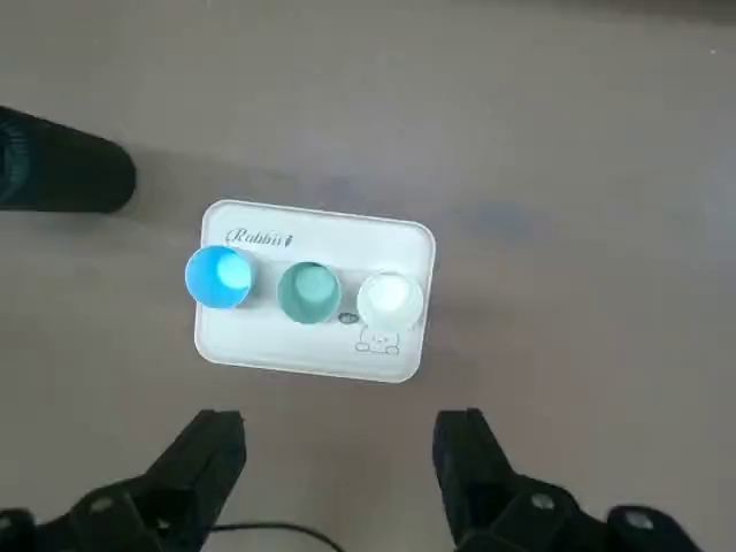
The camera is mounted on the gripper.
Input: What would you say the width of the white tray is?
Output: 12.2 inches.
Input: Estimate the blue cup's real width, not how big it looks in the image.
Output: 3.1 inches.
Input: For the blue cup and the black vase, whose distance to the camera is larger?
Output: The blue cup.
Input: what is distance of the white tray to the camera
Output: 24.0 inches.
